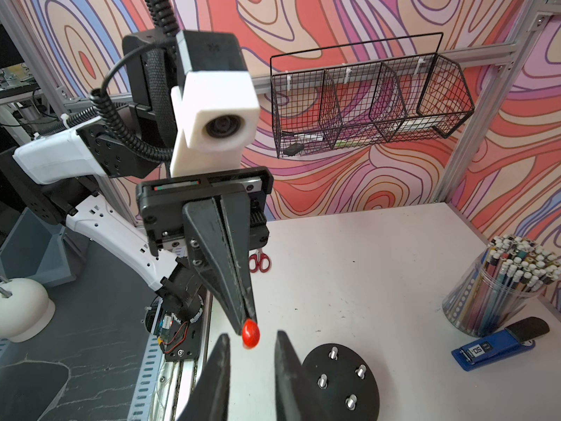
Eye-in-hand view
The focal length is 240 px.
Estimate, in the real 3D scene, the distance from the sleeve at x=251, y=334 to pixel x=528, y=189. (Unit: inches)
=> 30.0
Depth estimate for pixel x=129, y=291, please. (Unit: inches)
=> 22.5
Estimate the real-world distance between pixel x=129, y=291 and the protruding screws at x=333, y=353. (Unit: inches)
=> 20.1
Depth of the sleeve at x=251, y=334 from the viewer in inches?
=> 5.0
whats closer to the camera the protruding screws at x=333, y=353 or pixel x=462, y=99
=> protruding screws at x=333, y=353
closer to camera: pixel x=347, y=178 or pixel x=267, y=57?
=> pixel x=267, y=57
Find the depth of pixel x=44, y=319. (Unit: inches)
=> 19.6
